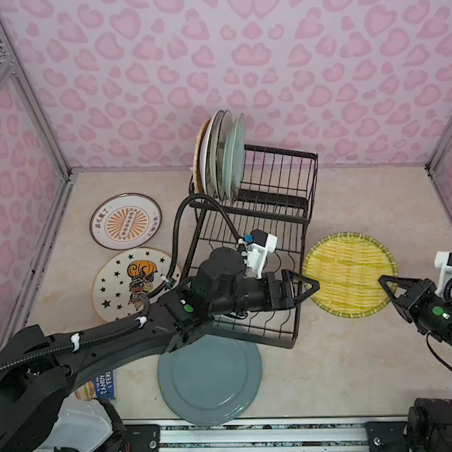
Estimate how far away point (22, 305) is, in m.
0.98
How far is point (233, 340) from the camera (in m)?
0.87
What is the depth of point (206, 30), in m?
0.94
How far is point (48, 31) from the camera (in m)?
0.92
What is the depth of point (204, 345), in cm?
87.0
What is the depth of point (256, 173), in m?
0.93
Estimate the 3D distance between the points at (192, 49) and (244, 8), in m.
0.16
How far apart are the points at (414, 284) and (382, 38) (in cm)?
61.5
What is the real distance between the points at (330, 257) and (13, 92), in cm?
88.0
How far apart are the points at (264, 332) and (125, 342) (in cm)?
43.9
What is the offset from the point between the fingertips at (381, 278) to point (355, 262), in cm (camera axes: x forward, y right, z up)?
4.0, -3.6, 2.4
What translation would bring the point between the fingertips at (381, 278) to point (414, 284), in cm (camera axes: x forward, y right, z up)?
-6.5, 3.2, 0.3
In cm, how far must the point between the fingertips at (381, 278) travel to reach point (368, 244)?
7.4
